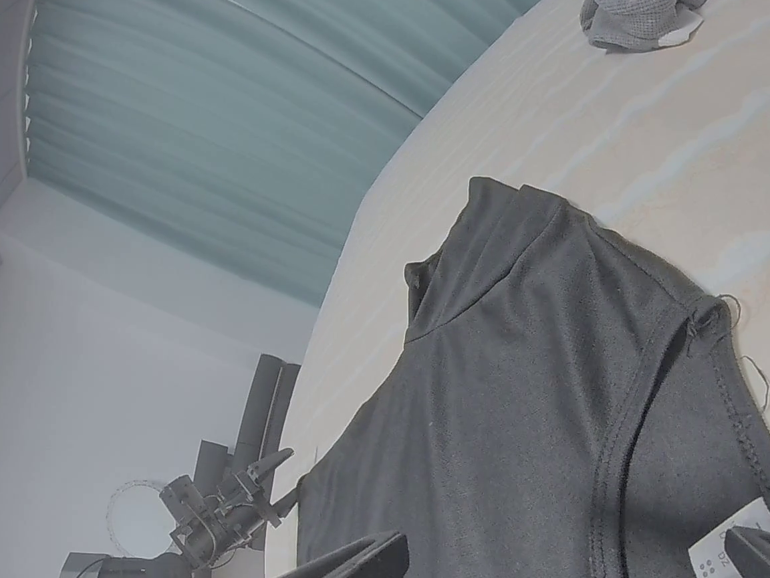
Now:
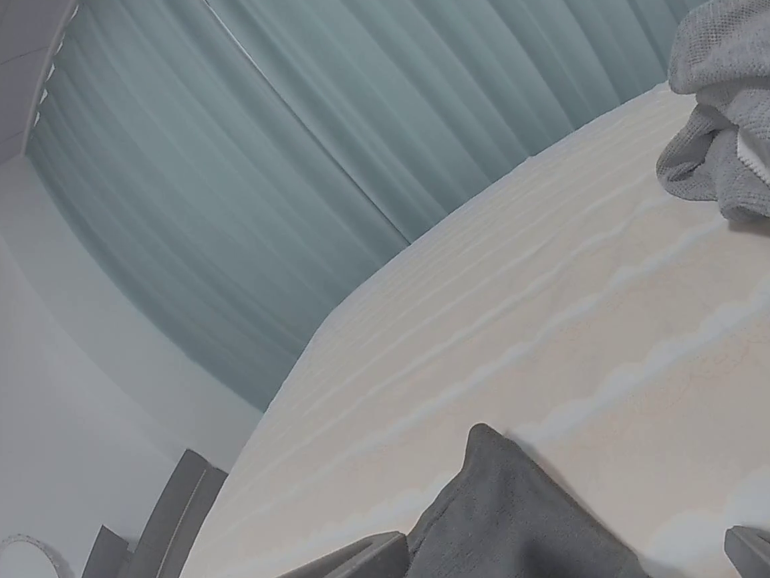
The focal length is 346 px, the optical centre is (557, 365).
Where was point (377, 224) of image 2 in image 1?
[390, 107]
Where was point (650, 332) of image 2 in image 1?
[552, 116]
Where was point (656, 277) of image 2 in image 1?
[563, 89]
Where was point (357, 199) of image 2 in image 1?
[366, 89]
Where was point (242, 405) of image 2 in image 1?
[299, 305]
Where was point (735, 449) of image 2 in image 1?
[569, 146]
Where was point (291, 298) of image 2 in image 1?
[325, 195]
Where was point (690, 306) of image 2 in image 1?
[572, 99]
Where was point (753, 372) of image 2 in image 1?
[585, 117]
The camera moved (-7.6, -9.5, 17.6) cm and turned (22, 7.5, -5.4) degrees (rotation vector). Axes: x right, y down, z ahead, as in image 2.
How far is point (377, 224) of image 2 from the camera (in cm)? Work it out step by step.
In image 1: (390, 107)
Lens distortion: too large to triangulate
Depth by eye ≈ 124.3 cm
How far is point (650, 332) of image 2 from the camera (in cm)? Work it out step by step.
In image 1: (552, 116)
Lens distortion: too large to triangulate
Depth by eye ≈ 17.0 cm
